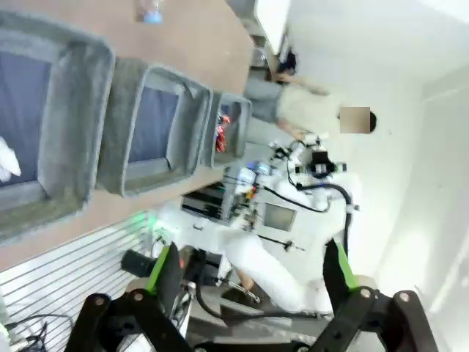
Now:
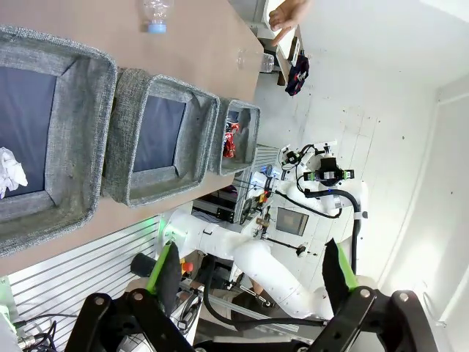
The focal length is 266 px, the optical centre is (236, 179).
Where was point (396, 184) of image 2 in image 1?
[384, 179]
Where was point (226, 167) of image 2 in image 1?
[218, 160]
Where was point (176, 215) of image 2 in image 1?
[166, 210]
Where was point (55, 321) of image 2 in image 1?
[46, 322]
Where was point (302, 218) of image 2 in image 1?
[289, 214]
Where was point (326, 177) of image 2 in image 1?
[318, 170]
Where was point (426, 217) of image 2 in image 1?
[414, 212]
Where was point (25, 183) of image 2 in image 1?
[18, 172]
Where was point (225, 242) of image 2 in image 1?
[216, 237]
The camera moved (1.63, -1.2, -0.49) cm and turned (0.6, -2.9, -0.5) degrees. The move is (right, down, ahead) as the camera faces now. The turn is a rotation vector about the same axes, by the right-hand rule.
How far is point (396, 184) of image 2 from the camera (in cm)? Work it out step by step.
In image 1: (384, 179)
Lens distortion: too large to triangulate
Depth by eye ≈ 349.8 cm
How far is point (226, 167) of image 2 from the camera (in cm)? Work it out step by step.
In image 1: (218, 160)
Lens distortion: small
Corrected for the turn = (218, 160) rotated by (-0.6, 2.9, 0.5) degrees = (232, 163)
Parallax in x = 232 - 226 = 6 px, too small to triangulate
Depth by eye ≈ 86.9 cm
